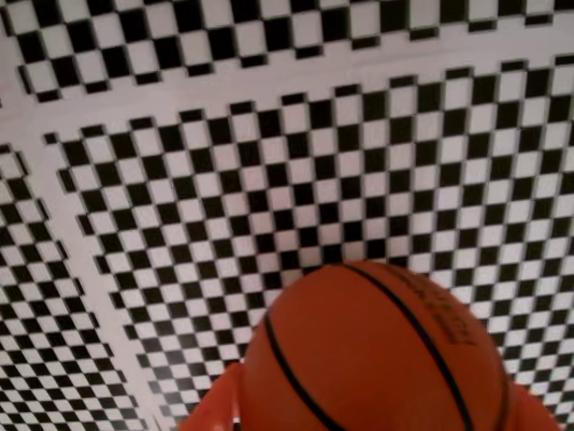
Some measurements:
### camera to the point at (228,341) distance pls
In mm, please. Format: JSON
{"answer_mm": 105}

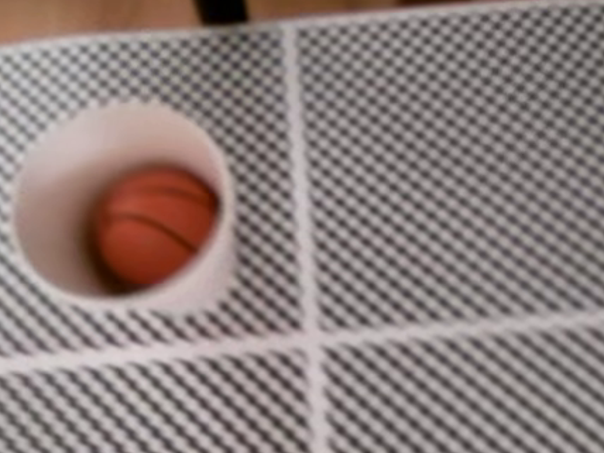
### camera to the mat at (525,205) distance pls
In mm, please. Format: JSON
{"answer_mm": 298}

